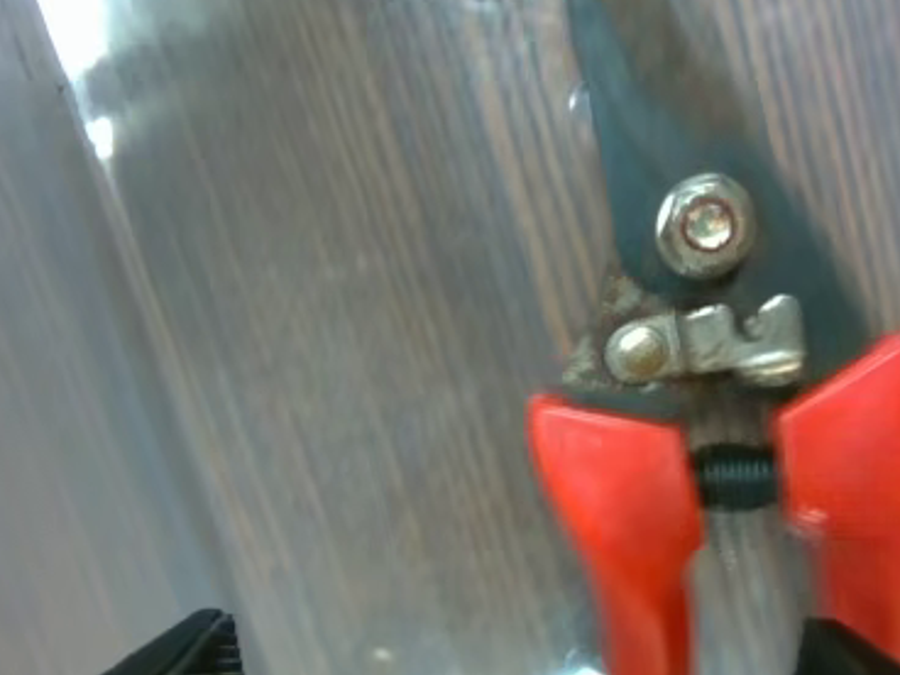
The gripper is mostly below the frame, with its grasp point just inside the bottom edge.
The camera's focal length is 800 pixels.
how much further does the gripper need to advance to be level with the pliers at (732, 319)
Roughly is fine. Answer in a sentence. The approach depth from the fingertips to the pliers at (732, 319) is about 3 centimeters.
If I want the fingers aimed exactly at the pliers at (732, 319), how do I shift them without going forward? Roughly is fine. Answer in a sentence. Aligning the claw with the pliers at (732, 319) in the end effector's frame takes 3 centimeters right and 3 centimeters up.
